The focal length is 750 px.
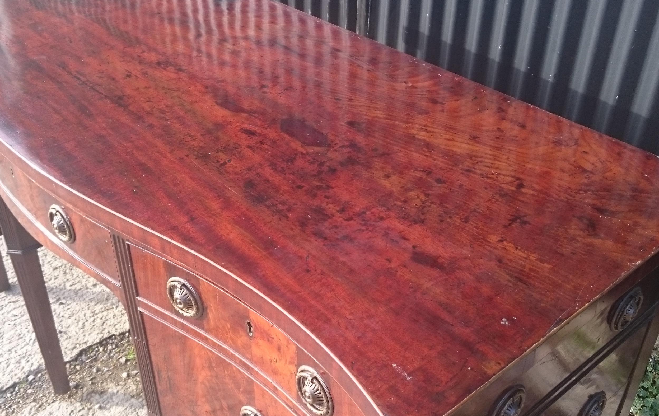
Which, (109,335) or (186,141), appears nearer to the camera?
(186,141)

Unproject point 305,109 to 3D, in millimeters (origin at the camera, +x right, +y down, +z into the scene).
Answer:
(-40, -164, 1242)

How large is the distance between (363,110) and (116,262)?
464 millimetres

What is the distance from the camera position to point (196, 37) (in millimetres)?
1483

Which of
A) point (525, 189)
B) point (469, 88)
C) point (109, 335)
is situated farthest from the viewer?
point (109, 335)

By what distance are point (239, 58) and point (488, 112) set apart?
48 centimetres

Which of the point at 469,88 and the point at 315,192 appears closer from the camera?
the point at 315,192

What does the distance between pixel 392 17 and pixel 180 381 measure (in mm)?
1164

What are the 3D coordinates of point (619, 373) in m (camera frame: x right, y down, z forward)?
(0.45, 0.26, 1.16)

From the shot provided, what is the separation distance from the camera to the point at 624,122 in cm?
156

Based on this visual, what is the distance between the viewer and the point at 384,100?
1.26 meters

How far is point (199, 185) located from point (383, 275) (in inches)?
12.7

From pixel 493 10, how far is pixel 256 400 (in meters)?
1.07

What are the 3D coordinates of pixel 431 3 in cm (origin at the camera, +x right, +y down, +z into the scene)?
(25, -50, 182)

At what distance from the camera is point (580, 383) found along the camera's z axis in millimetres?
1062

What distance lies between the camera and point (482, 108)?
4.05 feet

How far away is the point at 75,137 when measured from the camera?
117cm

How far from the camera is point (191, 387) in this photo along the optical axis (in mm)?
1164

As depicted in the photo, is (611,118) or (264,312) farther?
(611,118)

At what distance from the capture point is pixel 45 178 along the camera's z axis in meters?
1.09

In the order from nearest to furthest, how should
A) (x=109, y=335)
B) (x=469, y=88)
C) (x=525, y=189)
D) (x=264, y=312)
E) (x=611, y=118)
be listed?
(x=264, y=312) → (x=525, y=189) → (x=469, y=88) → (x=611, y=118) → (x=109, y=335)

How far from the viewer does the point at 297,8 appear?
2320mm

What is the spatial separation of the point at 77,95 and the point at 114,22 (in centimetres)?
32
